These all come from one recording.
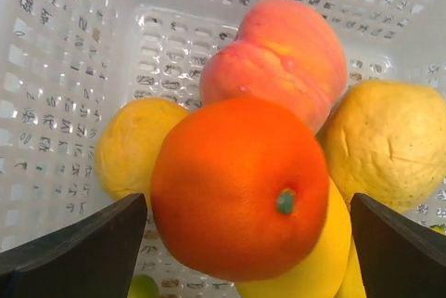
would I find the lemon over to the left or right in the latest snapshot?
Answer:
right
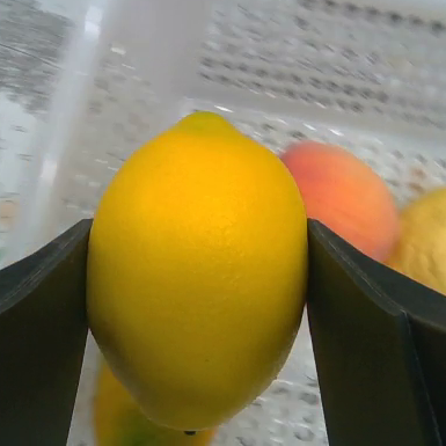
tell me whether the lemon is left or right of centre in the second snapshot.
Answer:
left
